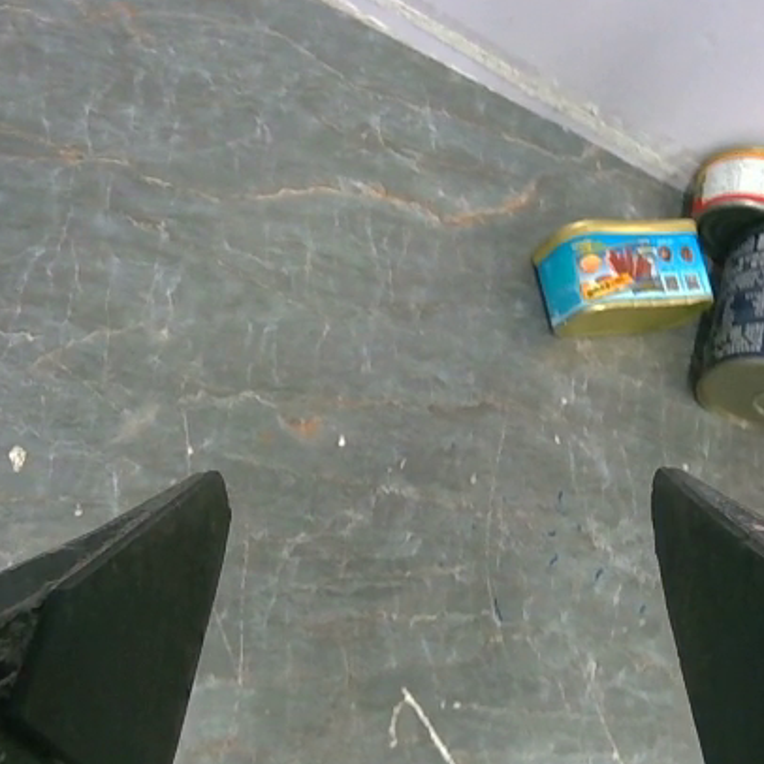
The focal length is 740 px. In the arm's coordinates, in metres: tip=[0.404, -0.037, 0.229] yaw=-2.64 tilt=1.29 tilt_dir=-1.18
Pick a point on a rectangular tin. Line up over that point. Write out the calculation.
Rectangular tin: at (610, 275)
Spot straight below the gripper: (271, 604)
Offset right in the picture ≈ 0.159 m
Offset up in the picture ≈ 0.173 m
Picture right, in the arm's axes = (cos(yaw), sin(yaw)) = (cos(-2.64), sin(-2.64)) = (-0.877, -0.481)
Picture up, in the arm's axes = (-sin(yaw), cos(yaw)) = (0.481, -0.877)
Move = offset right × picture right + offset up × picture up = 0.159 × (-0.877, -0.481) + 0.173 × (0.481, -0.877) = (-0.056, -0.228) m
New position = tip + move = (0.404, -0.037) + (-0.056, -0.228) = (0.348, -0.265) m
Distance to move = √((-0.056)² + (-0.228)²) = 0.235 m
Lined up before moving (within 0.02 m)? 0.235 ≥ 0.02, so no
